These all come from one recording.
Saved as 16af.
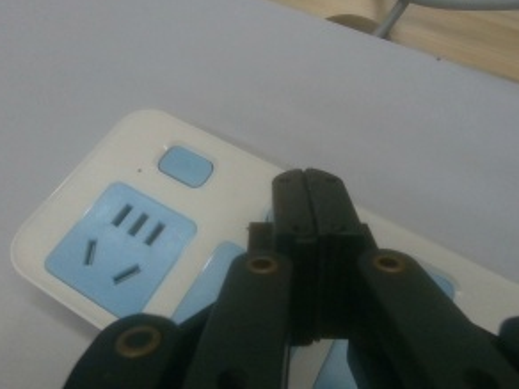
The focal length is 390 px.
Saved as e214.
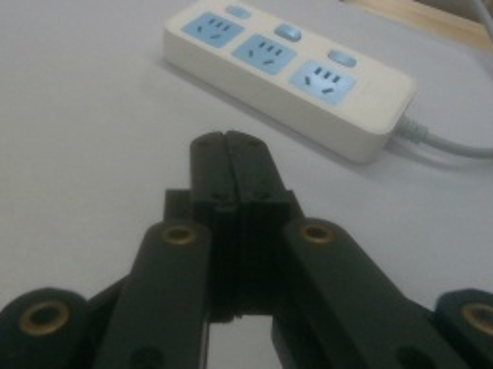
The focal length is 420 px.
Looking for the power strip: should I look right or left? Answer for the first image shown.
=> left
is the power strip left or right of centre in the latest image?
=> right
